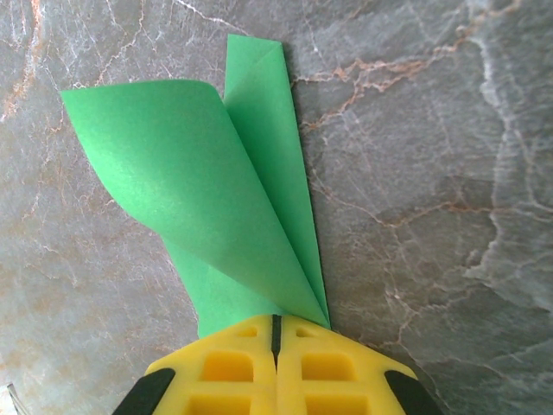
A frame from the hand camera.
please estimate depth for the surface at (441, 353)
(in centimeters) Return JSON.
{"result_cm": 6.7}

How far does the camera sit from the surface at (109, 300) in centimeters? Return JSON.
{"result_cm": 17.0}

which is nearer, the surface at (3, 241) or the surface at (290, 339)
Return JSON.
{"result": "surface at (290, 339)"}

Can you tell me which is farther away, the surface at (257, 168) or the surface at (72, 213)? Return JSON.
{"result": "surface at (72, 213)"}

